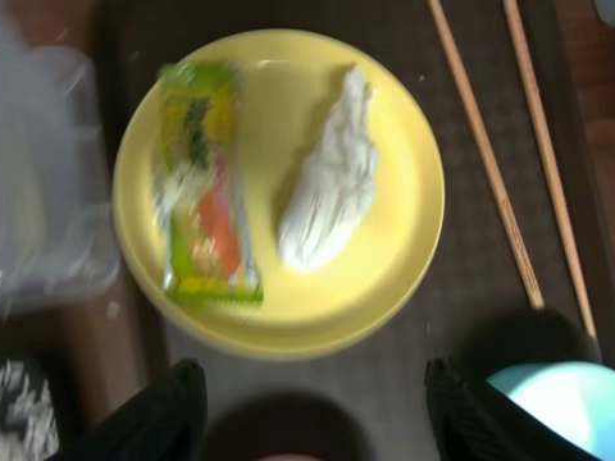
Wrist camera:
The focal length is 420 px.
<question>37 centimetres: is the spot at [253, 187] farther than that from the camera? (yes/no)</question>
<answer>No.</answer>
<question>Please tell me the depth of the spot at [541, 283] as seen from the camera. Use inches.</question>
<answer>Looks like 10.7 inches.</answer>
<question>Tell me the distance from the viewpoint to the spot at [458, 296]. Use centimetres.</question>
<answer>Its depth is about 26.2 centimetres.</answer>
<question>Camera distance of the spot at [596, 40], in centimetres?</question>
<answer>Its depth is about 29.4 centimetres.</answer>
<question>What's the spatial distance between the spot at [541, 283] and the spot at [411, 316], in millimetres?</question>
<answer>92 millimetres or so.</answer>
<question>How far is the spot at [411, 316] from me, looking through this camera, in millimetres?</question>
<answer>Around 257 millimetres.</answer>
